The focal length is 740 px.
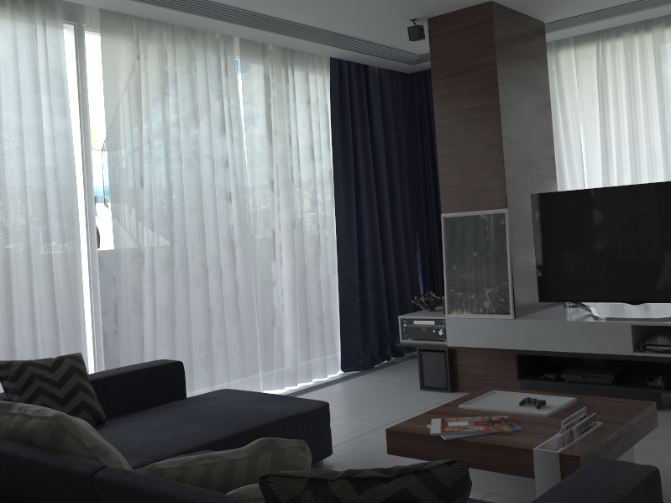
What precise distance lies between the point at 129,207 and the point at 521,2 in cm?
283

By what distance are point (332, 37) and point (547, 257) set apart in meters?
2.20

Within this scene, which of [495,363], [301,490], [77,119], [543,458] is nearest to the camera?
[301,490]

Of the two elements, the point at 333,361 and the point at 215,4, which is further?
the point at 333,361

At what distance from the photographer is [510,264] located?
15.4 feet

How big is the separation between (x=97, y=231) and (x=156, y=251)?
374mm

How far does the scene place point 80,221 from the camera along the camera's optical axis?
4479 mm

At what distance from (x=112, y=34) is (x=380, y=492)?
3.83 metres

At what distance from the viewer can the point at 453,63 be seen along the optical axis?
488 cm

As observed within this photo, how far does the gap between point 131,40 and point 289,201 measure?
1651 millimetres

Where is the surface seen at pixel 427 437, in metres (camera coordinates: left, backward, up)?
(-0.35, -2.85, -0.70)

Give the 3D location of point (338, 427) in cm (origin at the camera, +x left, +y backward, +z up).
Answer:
(-2, -439, -102)

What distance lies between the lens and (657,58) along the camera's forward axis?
5408 mm

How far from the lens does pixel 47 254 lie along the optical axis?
13.7 ft

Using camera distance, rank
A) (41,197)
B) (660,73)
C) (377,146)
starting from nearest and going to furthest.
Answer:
(41,197)
(660,73)
(377,146)

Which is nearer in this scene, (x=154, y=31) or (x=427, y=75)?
(x=154, y=31)

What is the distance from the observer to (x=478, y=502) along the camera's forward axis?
2.22m

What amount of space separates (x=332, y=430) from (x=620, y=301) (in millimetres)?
1872

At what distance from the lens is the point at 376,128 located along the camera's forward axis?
251 inches

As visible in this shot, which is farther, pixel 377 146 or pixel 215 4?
pixel 377 146

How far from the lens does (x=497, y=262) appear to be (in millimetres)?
4749

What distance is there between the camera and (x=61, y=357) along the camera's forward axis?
11.6 ft

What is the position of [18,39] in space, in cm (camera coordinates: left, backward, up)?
(176, -413, 118)
